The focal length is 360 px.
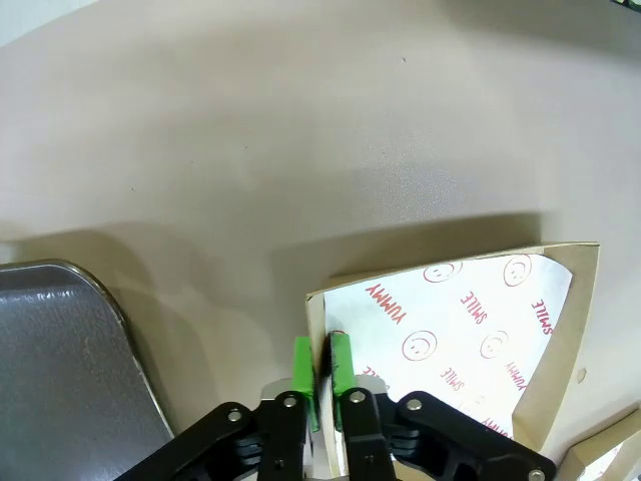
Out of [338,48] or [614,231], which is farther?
[614,231]

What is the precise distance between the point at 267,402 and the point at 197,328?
0.228 ft

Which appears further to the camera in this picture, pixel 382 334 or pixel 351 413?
pixel 382 334

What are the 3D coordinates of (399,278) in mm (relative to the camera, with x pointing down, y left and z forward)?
(13, -33, 147)

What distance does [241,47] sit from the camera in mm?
121

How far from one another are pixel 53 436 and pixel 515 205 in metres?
0.31

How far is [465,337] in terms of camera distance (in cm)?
16.1

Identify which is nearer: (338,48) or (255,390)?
(338,48)

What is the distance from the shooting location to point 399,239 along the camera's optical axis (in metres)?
0.15

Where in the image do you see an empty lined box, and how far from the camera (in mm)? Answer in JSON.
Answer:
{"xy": [470, 332], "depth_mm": 160}

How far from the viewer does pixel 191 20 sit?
0.12m

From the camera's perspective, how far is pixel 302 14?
0.12m

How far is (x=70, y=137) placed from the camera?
124mm

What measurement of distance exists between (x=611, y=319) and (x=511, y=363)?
0.09 metres

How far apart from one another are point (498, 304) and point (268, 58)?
14.6cm

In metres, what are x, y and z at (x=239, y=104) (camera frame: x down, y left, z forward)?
(-0.053, 0.030, 0.128)

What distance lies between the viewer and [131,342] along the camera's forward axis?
15.3cm

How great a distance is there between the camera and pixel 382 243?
150 millimetres
